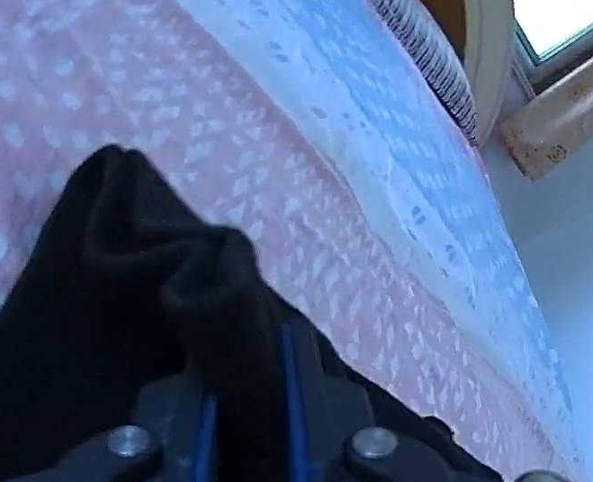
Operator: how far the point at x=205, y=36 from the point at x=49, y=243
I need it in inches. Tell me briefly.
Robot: Around 9.9in.
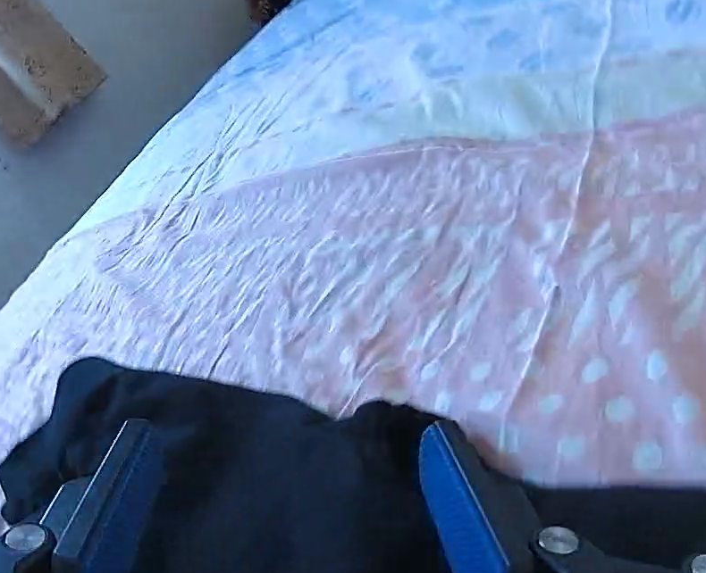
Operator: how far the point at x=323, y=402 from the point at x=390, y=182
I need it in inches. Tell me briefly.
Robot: Around 6.1in.
